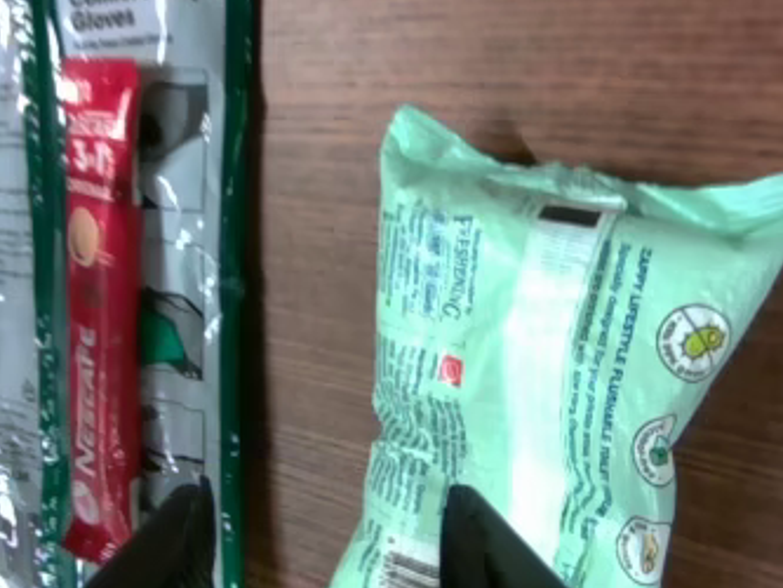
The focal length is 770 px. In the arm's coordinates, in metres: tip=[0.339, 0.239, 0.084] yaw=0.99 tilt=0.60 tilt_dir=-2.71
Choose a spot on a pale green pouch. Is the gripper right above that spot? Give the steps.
Pale green pouch: pixel (577, 281)
Going straight down, the gripper lands at: (483, 390)
Offset right in the picture ≈ 0.017 m
Offset up in the picture ≈ 0.023 m
Picture right, in the arm's axes = (cos(yaw), sin(yaw)) = (cos(0.99), sin(0.99)) = (0.549, 0.836)
Picture up, in the arm's axes = (-sin(yaw), cos(yaw)) = (-0.836, 0.549)
Move = offset right × picture right + offset up × picture up = 0.017 × (0.549, 0.836) + 0.023 × (-0.836, 0.549) = (-0.010, 0.027) m
New position = tip + move = (0.339, 0.239) + (-0.010, 0.027) = (0.329, 0.266) m
Distance to move = √((-0.010)² + 0.027²) = 0.029 m
Lined up (within 0.02 m)? 0.029 ≥ 0.02, so no
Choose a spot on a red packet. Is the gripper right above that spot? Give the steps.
Red packet: pixel (102, 81)
Going straight down, the gripper lands at: (483, 390)
Offset right in the picture ≈ -0.117 m
Offset up in the picture ≈ 0.063 m
Picture right, in the arm's axes = (cos(yaw), sin(yaw)) = (cos(0.99), sin(0.99)) = (0.549, 0.836)
Picture up, in the arm's axes = (-sin(yaw), cos(yaw)) = (-0.836, 0.549)
Move = offset right × picture right + offset up × picture up = -0.117 × (0.549, 0.836) + 0.063 × (-0.836, 0.549) = (-0.117, -0.063) m
New position = tip + move = (0.339, 0.239) + (-0.117, -0.063) = (0.222, 0.176) m
Distance to move = √((-0.117)² + (-0.063)²) = 0.133 m
Lined up (within 0.02 m)? 0.133 ≥ 0.02, so no
